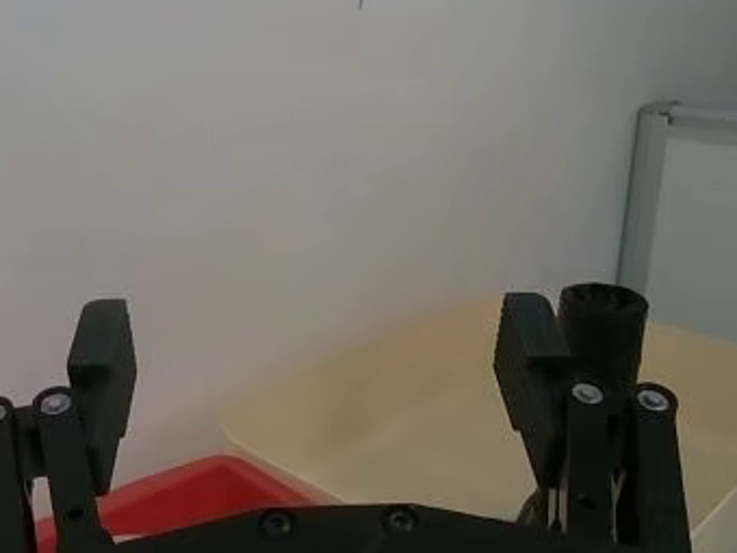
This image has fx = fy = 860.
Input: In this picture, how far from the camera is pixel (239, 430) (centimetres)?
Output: 48.3 cm
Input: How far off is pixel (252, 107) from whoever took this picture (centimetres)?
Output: 46.8 cm
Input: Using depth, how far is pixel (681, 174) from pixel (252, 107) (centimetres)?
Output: 47.1 cm
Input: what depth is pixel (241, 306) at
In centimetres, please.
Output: 50.1 cm
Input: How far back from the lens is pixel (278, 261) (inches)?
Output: 20.2 in
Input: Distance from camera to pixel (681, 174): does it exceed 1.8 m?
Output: no
